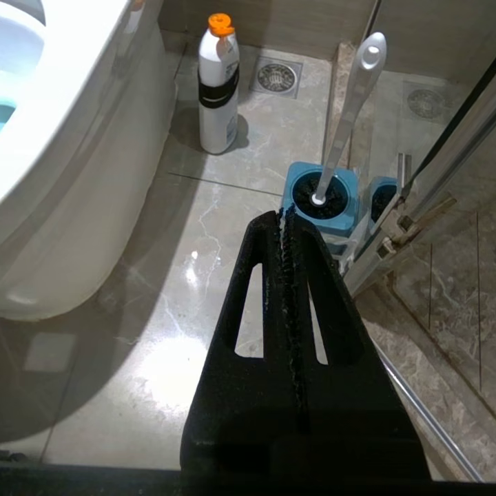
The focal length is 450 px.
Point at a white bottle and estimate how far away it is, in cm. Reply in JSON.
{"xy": [217, 52], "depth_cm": 64.3}
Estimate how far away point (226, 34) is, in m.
0.612
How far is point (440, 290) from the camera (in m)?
0.740
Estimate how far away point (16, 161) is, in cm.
35.2
